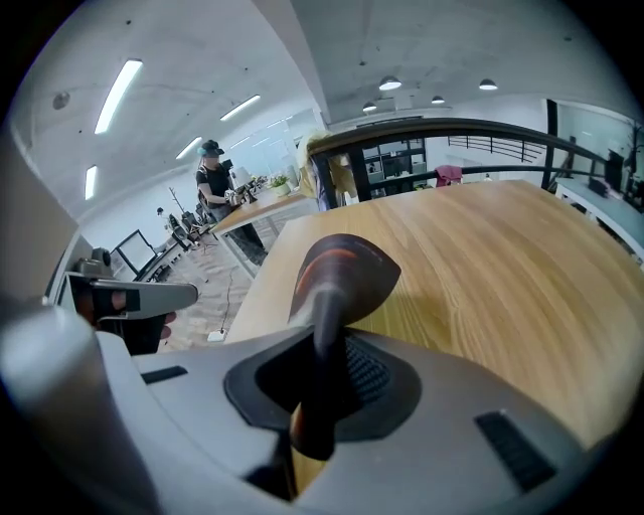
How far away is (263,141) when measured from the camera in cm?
408.9

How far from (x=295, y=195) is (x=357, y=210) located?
0.62 metres

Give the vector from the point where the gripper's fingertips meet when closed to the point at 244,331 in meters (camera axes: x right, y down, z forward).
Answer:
(-0.148, 0.094, 0.138)

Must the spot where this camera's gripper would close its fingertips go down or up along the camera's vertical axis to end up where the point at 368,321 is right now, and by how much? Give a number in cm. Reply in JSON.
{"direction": "down", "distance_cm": 4.6}

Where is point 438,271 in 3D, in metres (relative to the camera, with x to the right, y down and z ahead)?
(0.196, 0.031, 0.229)

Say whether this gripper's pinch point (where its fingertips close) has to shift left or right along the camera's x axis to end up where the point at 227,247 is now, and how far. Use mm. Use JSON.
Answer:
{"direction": "left", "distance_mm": 880}

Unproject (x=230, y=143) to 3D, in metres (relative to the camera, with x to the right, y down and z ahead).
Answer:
(-3.275, -3.773, 3.984)

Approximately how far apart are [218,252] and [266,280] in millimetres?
3256

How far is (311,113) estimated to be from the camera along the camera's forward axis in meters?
3.57

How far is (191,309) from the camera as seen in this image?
5.296ft

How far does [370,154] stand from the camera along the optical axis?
5.62 metres

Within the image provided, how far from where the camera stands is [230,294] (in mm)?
1640

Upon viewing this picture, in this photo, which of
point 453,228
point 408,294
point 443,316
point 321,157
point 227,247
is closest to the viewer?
point 443,316

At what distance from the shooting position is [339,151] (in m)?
0.53

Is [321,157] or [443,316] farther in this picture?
[321,157]

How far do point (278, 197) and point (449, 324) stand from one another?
1.24 m

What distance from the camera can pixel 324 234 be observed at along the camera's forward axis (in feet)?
1.44

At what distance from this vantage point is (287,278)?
33.2 centimetres

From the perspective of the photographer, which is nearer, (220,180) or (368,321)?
(368,321)

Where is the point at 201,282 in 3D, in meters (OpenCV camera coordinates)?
(-2.098, 0.485, 2.096)

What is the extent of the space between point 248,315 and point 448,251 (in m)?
0.42

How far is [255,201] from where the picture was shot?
139.4cm

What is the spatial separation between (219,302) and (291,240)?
175.4cm

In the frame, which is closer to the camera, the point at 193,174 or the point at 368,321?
the point at 368,321

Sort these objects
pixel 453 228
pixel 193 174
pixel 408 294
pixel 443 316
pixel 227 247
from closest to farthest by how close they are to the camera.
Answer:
pixel 443 316 < pixel 408 294 < pixel 453 228 < pixel 227 247 < pixel 193 174

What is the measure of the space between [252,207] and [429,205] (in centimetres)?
127.6

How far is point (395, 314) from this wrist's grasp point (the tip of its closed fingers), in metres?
0.15
